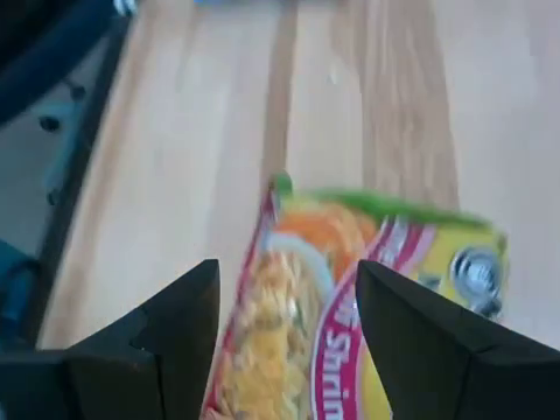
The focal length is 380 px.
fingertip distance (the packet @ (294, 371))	55 millimeters.
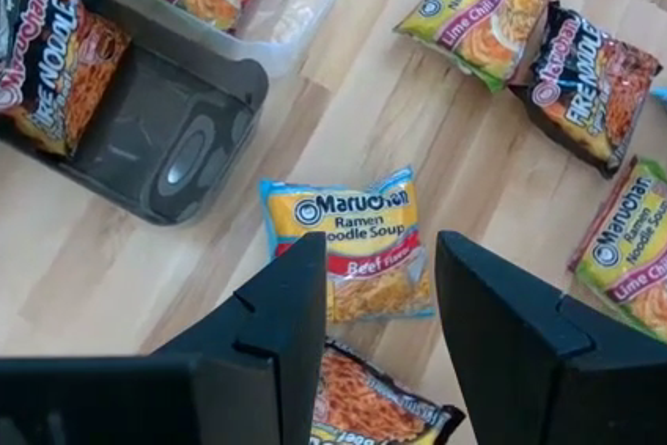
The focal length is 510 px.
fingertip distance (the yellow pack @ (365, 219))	286 millimeters.
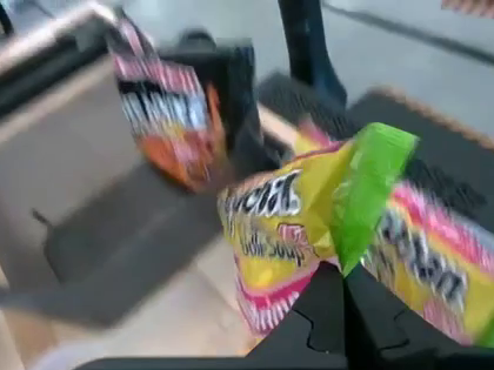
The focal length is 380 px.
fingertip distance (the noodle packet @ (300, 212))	25 millimeters.
